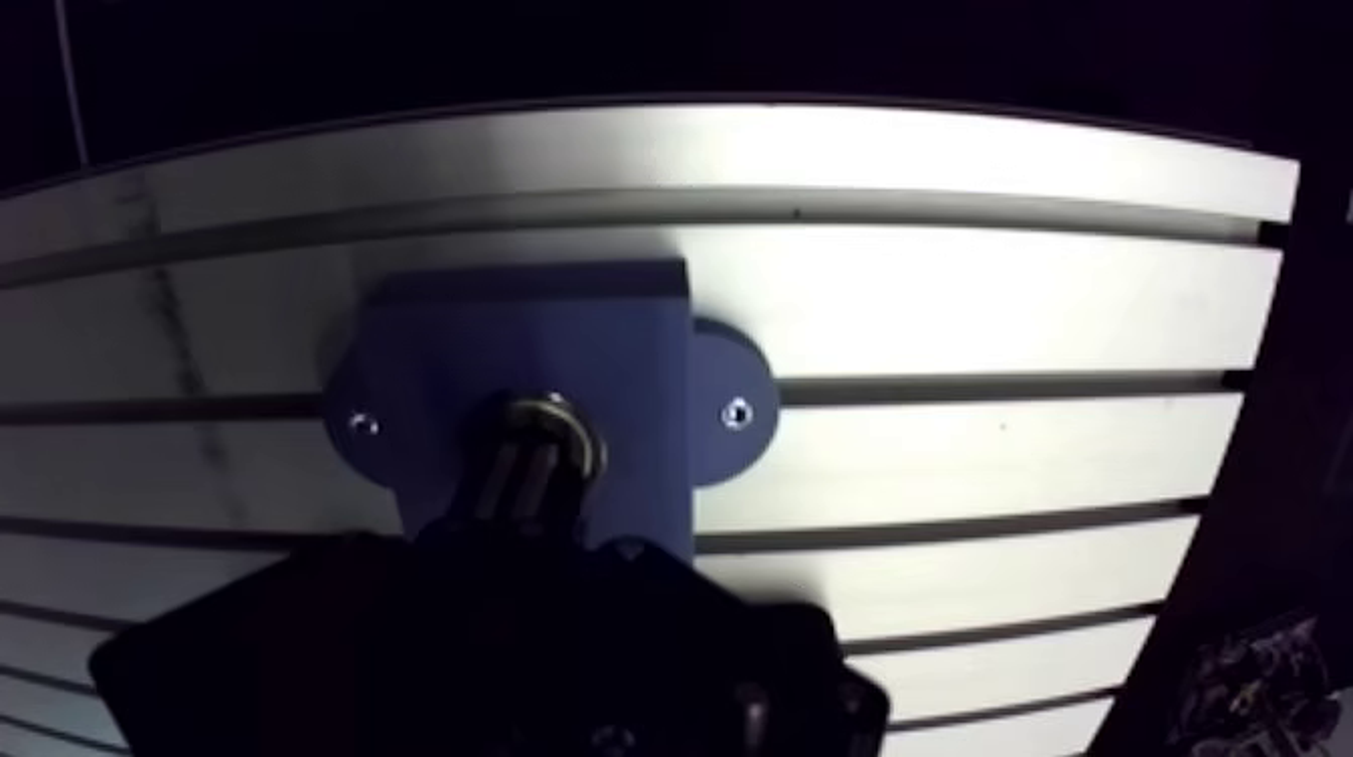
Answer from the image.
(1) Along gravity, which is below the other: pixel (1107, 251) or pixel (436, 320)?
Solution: pixel (1107, 251)
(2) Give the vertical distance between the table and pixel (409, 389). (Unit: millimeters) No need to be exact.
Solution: 25
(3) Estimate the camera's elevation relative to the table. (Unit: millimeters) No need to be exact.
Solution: 175
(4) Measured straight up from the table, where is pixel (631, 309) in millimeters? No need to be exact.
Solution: 24
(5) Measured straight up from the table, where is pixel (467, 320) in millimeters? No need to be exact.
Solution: 24
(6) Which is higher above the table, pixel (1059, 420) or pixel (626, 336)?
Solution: pixel (626, 336)
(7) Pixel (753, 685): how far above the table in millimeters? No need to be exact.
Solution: 108
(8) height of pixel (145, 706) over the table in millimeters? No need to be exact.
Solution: 118
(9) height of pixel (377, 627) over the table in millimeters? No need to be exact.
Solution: 103
